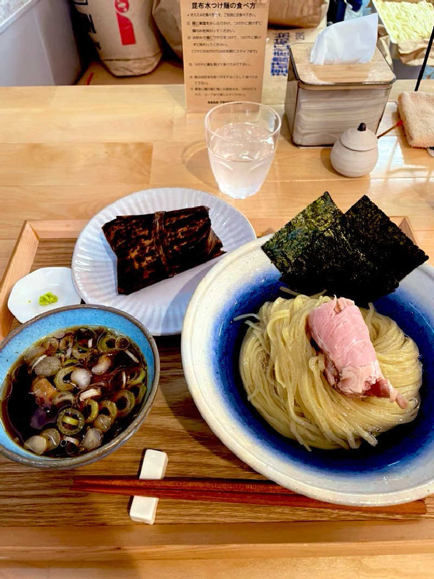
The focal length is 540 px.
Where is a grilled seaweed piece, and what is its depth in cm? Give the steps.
Location: (343, 252)
Edges: (262, 246), (426, 257)
Apparent span = √((426 − 262)² + (257 − 246)²) = 164 px
Actual span ≈ 12.1 cm
Distance = focal length × actual span / apparent span = 540 × 12.1 / 164 = 39.8 cm
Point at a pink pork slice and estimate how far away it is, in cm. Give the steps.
Location: (349, 352)
Edges: (321, 306), (401, 407)
Apparent span = √((401 − 321)² + (407 − 306)²) = 129 px
Actual span ≈ 8.2 cm
Distance = focal length × actual span / apparent span = 540 × 8.2 / 129 = 34.3 cm
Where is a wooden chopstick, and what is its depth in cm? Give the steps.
Location: (224, 493)
Edges: (74, 479), (423, 508)
Apparent span = √((423 − 74)² + (508 − 479)²) = 350 px
Actual span ≈ 22.5 cm
Distance = focal length × actual span / apparent span = 540 × 22.5 / 350 = 34.7 cm
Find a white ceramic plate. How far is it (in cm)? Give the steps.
Location: (164, 293)
Edges: (80, 295), (238, 211)
Apparent span = √((238 − 80)² + (295 − 211)²) = 179 px
Actual span ≈ 15.3 cm
Distance = focal length × actual span / apparent span = 540 × 15.3 / 179 = 46.2 cm
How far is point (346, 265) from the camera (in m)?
0.40
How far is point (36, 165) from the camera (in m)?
0.59
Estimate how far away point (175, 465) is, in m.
0.37
